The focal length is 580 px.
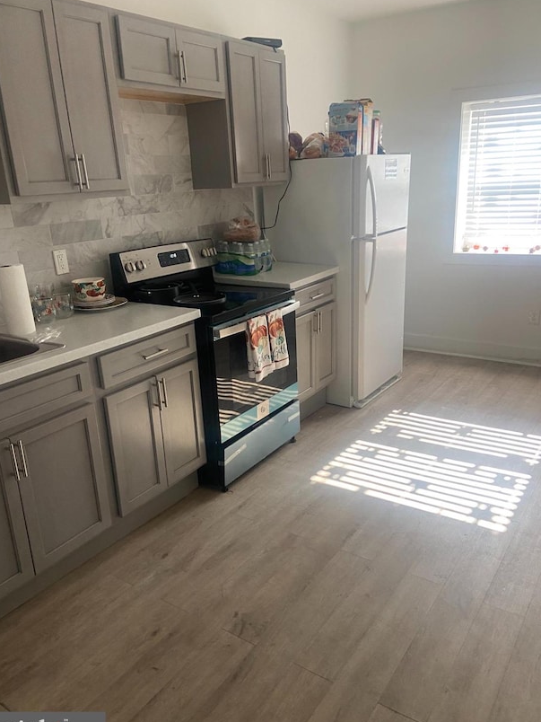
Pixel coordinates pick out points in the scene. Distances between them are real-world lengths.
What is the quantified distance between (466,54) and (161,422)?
3.58 m

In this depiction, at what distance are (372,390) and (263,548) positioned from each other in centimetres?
180

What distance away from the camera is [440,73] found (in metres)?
4.38

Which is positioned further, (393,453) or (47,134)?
(393,453)

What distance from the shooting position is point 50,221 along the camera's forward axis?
2.63 metres

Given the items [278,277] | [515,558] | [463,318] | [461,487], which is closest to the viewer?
[515,558]

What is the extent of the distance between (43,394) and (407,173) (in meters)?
2.89

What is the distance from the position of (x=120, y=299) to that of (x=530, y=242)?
3163 mm

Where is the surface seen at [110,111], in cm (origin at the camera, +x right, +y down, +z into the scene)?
(-67, -105, 245)

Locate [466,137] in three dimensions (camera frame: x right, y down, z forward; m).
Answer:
(1.48, -1.69, 4.43)

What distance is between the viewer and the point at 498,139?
14.2 feet

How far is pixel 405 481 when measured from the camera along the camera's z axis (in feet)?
9.48

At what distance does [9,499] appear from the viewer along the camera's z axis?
1.93 m

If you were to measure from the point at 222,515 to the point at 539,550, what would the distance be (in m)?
1.35

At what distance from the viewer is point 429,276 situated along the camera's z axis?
4.82m

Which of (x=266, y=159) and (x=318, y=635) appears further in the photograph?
(x=266, y=159)

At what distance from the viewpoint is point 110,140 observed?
2476 millimetres

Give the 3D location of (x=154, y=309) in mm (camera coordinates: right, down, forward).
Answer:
(-530, -236, 2660)

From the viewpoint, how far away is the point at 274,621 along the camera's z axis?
2.01 meters

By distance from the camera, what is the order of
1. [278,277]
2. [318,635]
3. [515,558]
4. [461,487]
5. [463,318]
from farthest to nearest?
[463,318] → [278,277] → [461,487] → [515,558] → [318,635]

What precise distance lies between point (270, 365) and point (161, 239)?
976 mm

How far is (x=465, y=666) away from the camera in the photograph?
5.89 feet

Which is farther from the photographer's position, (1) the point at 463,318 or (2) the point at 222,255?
(1) the point at 463,318
